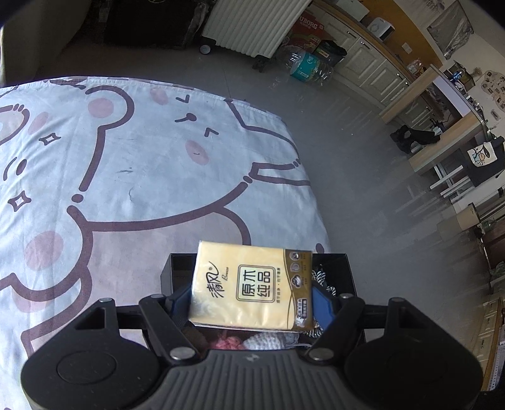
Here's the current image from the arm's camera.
End to end, the tan tissue pack spans about 6.7 cm.
The true width of the tan tissue pack is 4.8 cm.
Along the camera's viewing axis, the tan tissue pack is 12.8 cm out.
